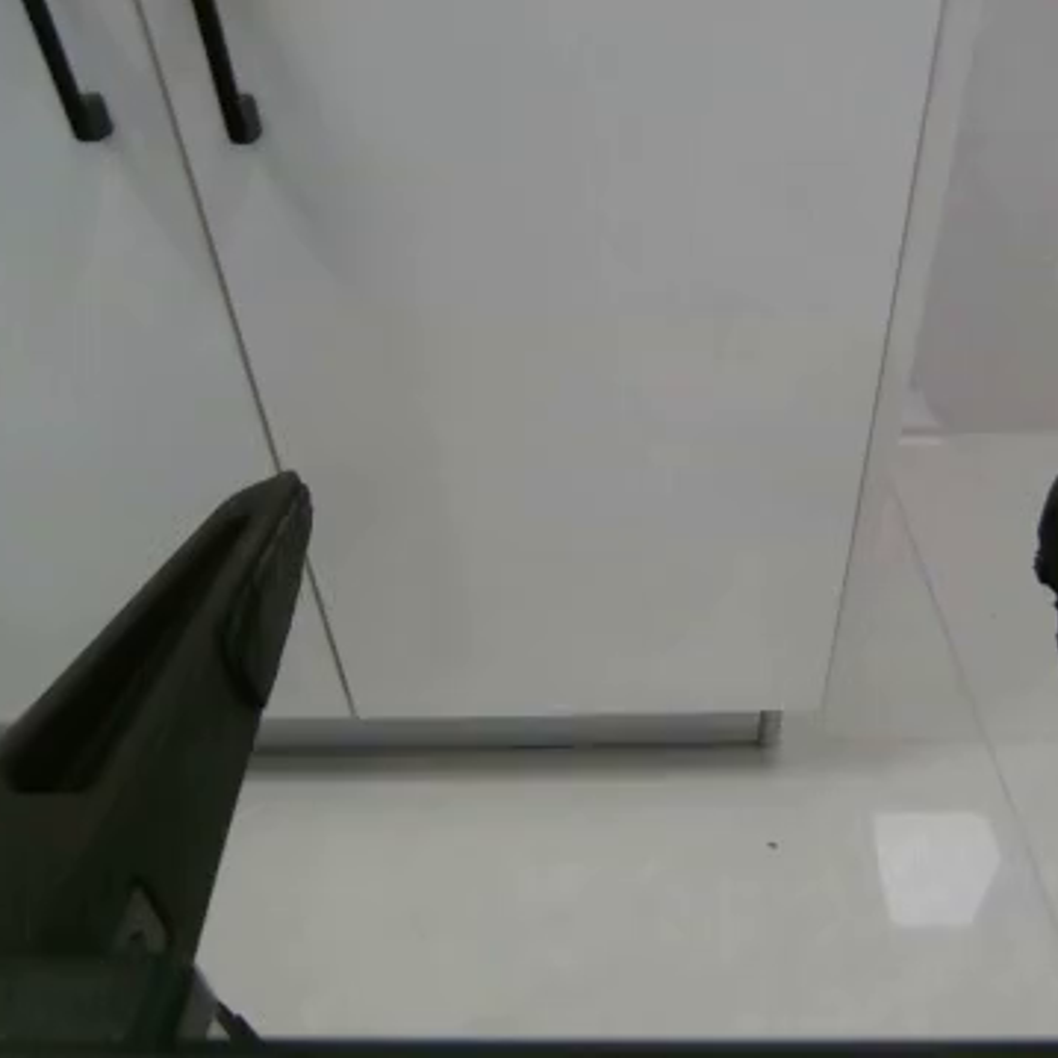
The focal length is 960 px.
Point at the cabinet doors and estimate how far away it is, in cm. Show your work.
Pixel: (558, 322)
Edges: (254, 355), (879, 355)
Span in the image = 879 − 254 = 625 px
Physical span ≈ 37.5 cm
Distance from the camera = focal length × physical span / span in the image = 960 × 37.5 / 625 = 57.6 cm
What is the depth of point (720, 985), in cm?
70.4
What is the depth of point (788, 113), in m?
0.483
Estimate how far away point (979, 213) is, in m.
1.139
